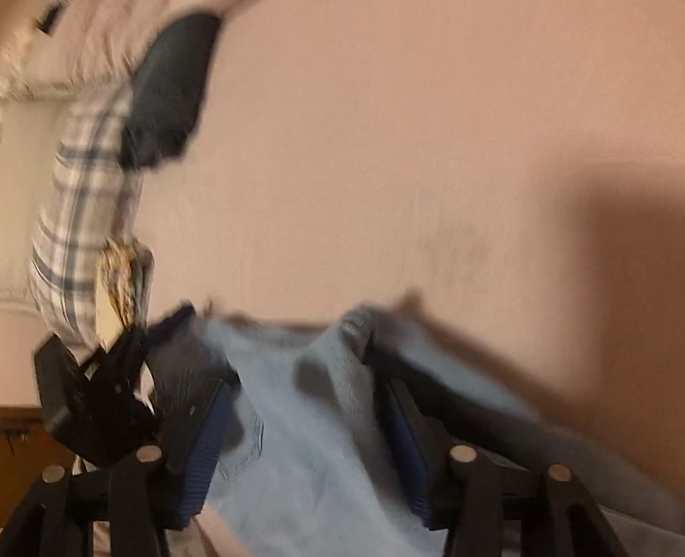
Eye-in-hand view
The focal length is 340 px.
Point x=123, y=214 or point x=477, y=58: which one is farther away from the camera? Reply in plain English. Point x=123, y=214 is deeper.
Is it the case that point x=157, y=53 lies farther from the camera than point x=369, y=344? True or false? True
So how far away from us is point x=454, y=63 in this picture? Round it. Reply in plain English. Approximately 15 centimeters.
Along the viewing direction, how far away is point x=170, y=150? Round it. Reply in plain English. 40 centimeters or so.
